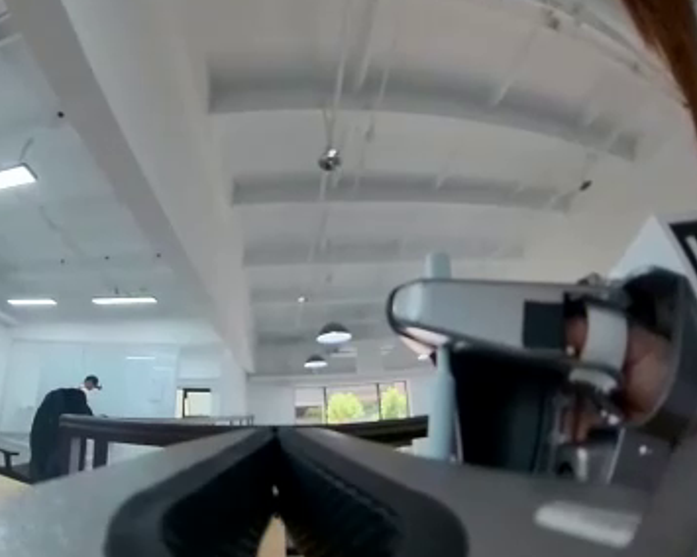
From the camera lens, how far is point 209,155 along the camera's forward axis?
222.9 centimetres

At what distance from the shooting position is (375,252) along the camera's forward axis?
483.4 centimetres

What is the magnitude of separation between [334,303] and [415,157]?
3086 millimetres

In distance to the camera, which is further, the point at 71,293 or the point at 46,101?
the point at 71,293

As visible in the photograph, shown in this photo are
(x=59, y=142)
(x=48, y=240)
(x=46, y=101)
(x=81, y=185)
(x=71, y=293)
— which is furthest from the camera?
(x=71, y=293)

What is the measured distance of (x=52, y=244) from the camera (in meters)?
2.921

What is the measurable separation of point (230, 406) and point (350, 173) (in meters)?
3.910

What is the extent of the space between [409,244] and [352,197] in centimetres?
181.4

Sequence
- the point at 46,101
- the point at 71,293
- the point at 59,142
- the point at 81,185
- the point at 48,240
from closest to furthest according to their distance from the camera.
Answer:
the point at 46,101, the point at 59,142, the point at 81,185, the point at 48,240, the point at 71,293

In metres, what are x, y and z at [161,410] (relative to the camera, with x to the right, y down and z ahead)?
(-2.613, 1.994, 3.497)

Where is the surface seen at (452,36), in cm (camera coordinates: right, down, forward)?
(92.7, -185.0, 201.4)

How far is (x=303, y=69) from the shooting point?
81.62 inches

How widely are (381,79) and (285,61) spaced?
78.7 centimetres

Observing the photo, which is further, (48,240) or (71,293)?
(71,293)

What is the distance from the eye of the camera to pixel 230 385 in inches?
174.74

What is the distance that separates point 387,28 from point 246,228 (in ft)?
9.449

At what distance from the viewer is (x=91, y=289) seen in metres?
3.782

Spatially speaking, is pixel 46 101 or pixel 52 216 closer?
pixel 46 101

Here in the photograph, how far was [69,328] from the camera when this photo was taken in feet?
11.257

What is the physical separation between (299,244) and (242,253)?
88.5 cm

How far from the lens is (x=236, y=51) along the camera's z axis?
178.6cm

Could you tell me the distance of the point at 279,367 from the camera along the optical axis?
537.6 cm

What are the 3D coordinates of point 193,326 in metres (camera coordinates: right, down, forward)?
(-2.544, 0.821, 4.421)
